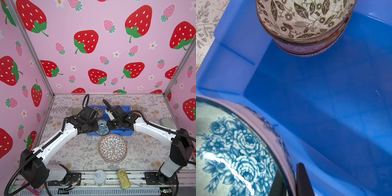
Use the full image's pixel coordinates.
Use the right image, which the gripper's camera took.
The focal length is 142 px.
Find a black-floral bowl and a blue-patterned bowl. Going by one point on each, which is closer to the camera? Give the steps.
Black-floral bowl: pixel (306, 1), depth ≈ 21.0 cm
Blue-patterned bowl: pixel (214, 154), depth ≈ 12.5 cm
Comparison: 12.5 < 21.0
Closer to the camera: blue-patterned bowl
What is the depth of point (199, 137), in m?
0.118
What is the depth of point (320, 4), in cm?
20.4
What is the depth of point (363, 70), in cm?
21.9
